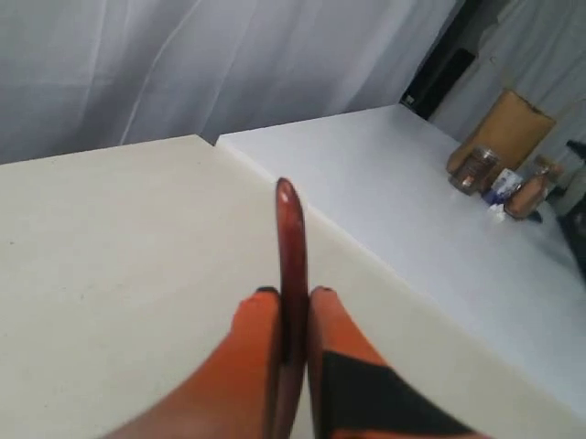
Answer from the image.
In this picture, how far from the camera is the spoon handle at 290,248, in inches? 4.4in.
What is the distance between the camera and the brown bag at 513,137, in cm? The camera is 111.9cm from the brown bag at 513,137.
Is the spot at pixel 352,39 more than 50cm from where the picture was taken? Yes.
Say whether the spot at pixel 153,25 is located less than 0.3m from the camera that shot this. No.
